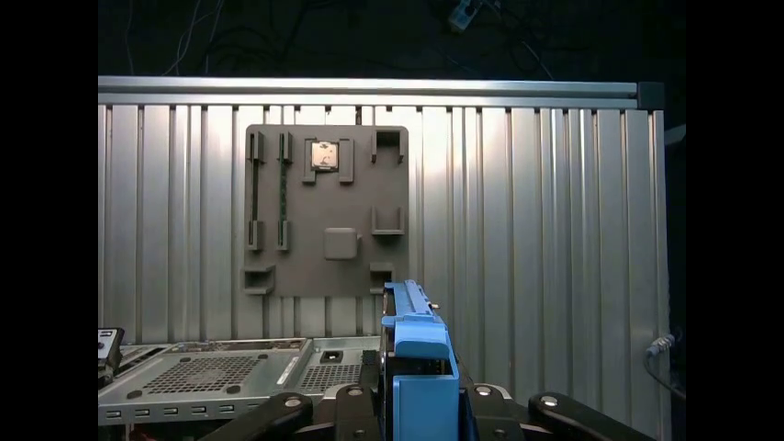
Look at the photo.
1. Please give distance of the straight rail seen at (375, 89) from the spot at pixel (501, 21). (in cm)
112.1
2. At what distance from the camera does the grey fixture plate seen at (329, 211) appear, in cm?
46.1
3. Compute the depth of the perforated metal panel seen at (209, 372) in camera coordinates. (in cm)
34.4
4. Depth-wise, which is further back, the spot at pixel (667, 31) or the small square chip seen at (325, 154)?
spot at pixel (667, 31)
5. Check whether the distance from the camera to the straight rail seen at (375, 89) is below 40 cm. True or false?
False.
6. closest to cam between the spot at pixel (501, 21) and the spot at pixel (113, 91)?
spot at pixel (113, 91)
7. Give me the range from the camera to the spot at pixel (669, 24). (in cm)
136.5
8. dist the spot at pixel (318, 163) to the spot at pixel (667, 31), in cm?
159.7
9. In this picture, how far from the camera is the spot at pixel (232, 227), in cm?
46.4
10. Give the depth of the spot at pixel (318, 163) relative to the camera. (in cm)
45.3
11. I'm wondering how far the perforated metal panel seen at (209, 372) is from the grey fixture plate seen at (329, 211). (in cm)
21.8
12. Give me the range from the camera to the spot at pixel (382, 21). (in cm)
132.0
